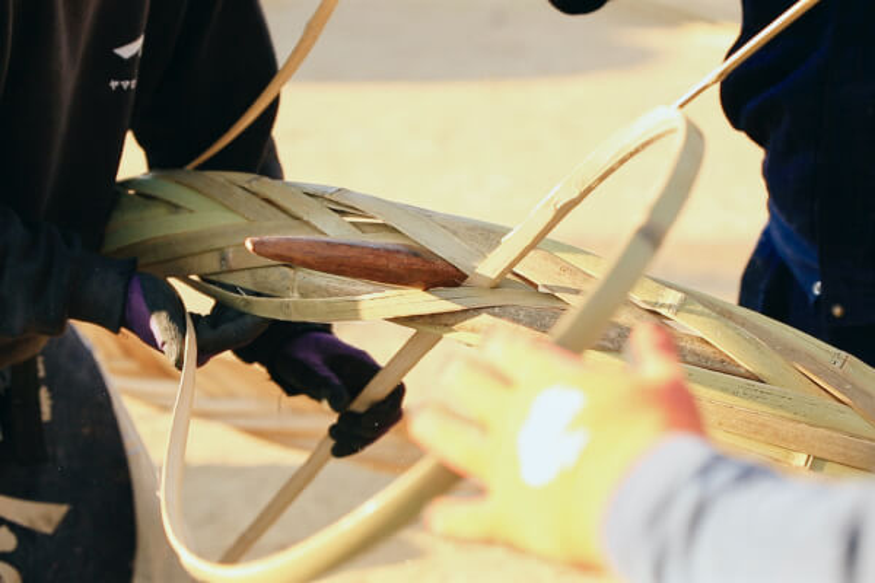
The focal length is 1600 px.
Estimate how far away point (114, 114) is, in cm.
127.6
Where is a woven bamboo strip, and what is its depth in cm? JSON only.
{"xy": [702, 324], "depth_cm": 110.1}
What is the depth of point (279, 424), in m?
1.888
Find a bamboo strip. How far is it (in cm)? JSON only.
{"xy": [376, 302], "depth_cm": 114.6}
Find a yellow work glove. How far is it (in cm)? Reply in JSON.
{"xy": [550, 439], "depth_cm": 80.6}
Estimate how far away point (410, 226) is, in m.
1.189
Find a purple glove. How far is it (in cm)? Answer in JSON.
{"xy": [327, 379], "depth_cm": 139.2}
